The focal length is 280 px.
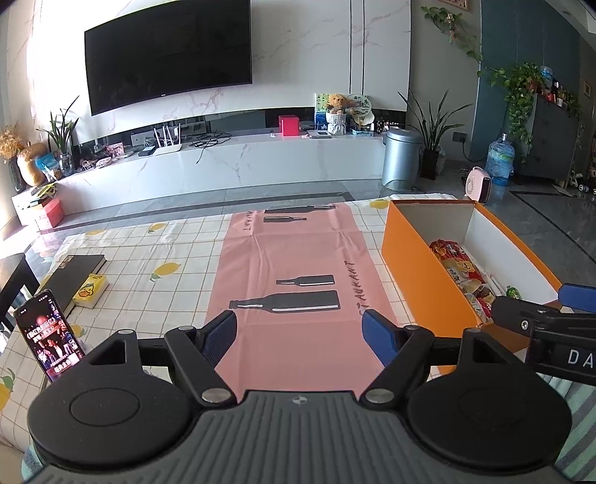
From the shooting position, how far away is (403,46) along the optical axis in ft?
5.153

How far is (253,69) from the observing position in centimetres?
157.8

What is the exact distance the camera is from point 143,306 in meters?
0.415

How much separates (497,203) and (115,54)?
2954 millimetres

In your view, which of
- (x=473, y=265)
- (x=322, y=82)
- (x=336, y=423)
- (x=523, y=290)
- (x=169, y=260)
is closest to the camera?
(x=336, y=423)

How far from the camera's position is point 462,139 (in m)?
2.103

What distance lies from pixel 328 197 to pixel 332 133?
0.514 meters

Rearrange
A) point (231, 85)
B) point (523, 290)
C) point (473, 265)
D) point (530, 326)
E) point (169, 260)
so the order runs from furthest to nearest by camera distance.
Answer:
point (231, 85), point (169, 260), point (473, 265), point (523, 290), point (530, 326)

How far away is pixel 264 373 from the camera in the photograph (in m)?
0.327

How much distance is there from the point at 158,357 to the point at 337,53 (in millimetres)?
2089

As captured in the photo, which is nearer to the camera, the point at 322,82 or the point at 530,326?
the point at 530,326

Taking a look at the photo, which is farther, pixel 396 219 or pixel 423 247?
pixel 396 219

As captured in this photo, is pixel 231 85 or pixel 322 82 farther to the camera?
pixel 322 82

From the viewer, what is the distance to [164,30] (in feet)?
3.981

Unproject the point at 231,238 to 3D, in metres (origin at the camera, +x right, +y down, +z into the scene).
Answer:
(-0.145, -0.023, 0.576)

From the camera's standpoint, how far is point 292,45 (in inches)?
59.51

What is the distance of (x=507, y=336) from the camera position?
0.898 ft

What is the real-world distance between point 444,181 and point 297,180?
1.186 metres

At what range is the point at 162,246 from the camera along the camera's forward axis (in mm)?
558

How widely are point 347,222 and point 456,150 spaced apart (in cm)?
221.6

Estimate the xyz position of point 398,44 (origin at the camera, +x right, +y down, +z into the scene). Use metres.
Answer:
(0.739, -1.539, 1.557)

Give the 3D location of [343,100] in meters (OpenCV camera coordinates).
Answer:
(0.309, -1.046, 1.734)

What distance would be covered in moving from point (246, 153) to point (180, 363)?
5.834 ft
